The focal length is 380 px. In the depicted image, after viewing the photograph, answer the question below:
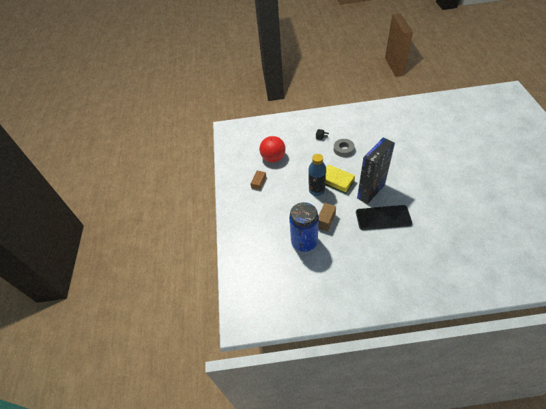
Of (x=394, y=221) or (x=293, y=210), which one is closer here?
(x=293, y=210)

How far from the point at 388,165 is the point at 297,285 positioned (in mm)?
422

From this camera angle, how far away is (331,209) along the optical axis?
1.055 metres

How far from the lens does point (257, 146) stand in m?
1.288

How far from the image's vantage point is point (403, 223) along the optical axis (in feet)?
3.434

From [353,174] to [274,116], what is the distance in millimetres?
407

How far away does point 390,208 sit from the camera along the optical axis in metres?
1.082

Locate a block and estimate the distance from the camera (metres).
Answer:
(258, 180), 1.166 metres

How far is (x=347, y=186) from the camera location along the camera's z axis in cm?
112.0

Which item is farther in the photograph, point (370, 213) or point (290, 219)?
point (370, 213)

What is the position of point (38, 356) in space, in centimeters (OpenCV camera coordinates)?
(-109.5, 71.2, 178.4)

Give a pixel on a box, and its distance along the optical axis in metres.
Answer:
[375, 170], 0.995 metres

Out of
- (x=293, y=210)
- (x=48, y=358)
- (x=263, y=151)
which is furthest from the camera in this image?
(x=48, y=358)

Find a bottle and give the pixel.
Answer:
[317,175]

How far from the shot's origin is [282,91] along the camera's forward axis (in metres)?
2.768

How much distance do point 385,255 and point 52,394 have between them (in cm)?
159.4

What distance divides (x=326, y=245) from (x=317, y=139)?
41.8cm

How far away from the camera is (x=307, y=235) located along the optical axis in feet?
3.144

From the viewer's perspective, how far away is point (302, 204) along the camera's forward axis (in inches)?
37.74

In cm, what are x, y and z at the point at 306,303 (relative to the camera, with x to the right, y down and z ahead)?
(8.3, 24.3, 93.7)
